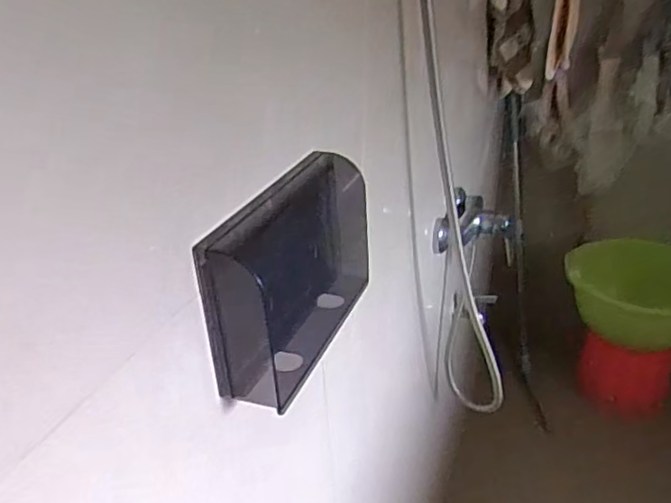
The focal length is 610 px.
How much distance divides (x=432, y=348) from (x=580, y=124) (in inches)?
35.52

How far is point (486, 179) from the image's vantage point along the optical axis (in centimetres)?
180.6

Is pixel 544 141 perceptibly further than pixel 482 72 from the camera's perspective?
Yes

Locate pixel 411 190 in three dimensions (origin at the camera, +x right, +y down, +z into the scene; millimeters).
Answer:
(108, -87, 863)

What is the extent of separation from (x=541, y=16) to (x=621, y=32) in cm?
47.5

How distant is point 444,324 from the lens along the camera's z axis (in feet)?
3.93

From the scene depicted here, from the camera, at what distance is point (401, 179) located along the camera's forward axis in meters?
0.85

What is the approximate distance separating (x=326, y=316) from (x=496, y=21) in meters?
1.02

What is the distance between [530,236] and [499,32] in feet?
2.64

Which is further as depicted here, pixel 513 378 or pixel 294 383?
pixel 513 378

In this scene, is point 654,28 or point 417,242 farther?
point 654,28

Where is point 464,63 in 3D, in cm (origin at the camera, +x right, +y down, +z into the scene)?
(30.0, -43.6, 140.7)

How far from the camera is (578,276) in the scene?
5.644ft

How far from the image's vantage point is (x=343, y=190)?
535mm

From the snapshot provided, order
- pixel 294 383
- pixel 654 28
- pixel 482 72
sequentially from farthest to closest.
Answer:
pixel 654 28
pixel 482 72
pixel 294 383

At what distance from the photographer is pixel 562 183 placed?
177.8 cm

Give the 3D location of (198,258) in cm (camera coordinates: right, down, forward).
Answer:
(-8.4, 0.4, 37.6)

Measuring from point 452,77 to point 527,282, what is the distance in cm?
83.7

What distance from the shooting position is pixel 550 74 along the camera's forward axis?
1295mm

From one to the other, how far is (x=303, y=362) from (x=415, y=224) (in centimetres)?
49.6

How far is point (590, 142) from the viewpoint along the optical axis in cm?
168.7

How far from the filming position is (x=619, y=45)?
1593 mm

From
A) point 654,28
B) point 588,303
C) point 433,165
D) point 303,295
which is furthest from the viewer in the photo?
point 588,303
